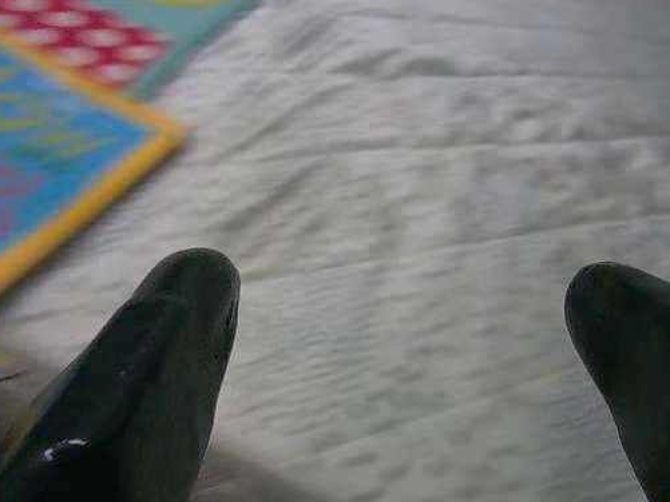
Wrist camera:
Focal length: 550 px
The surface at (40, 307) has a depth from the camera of 26.0 cm.
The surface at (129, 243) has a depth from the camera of 29.6 cm.
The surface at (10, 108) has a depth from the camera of 31.9 cm.
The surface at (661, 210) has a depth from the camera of 45.0 cm.
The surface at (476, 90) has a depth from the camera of 49.9 cm.
